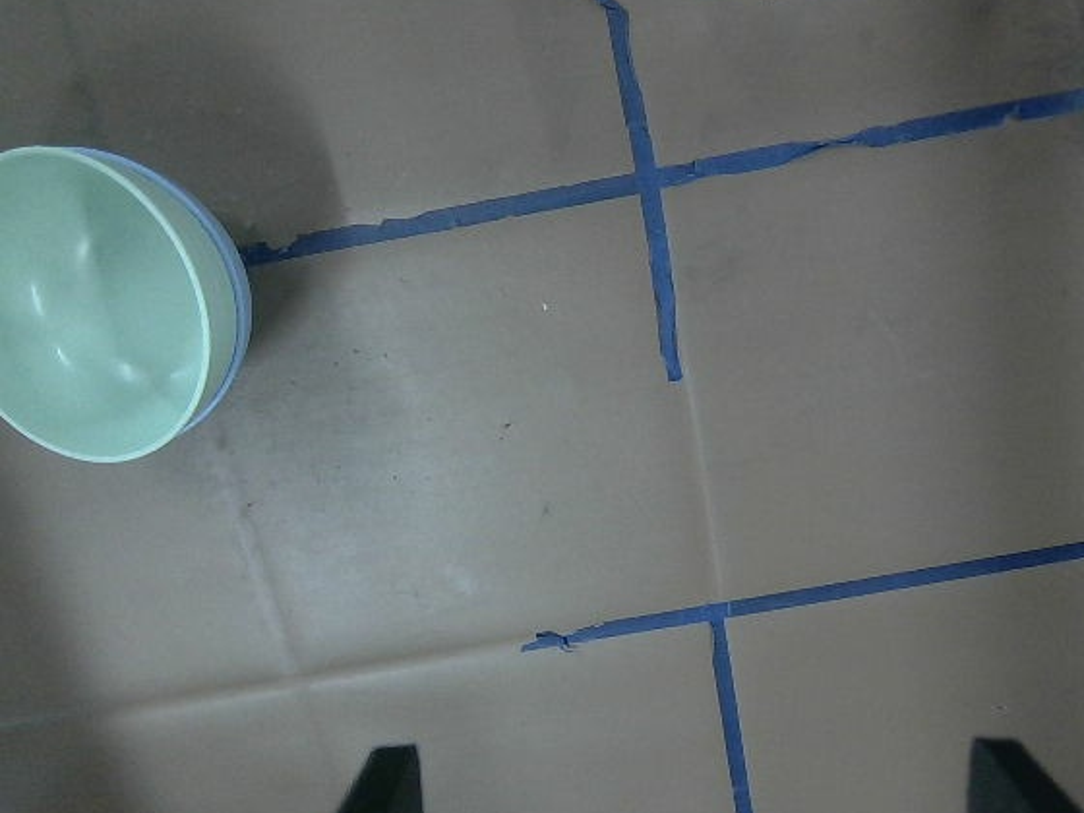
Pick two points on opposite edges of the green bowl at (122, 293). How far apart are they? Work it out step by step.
Real size ≈ 13.3 cm
Edges: (124, 159), (124, 459)
Apparent size = 459 − 159 = 300 px
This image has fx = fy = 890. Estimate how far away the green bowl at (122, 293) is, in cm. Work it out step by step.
Distance from the camera = focal length × real size / apparent size = 890 × 13.3 / 300 = 39.5 cm
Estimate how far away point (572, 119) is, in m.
0.425
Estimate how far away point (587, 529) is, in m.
0.490
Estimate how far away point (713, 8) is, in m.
0.411
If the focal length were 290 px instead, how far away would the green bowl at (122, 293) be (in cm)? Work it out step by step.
Distance from the camera = focal length × real size / apparent size = 290 × 13.3 / 300 = 12.9 cm
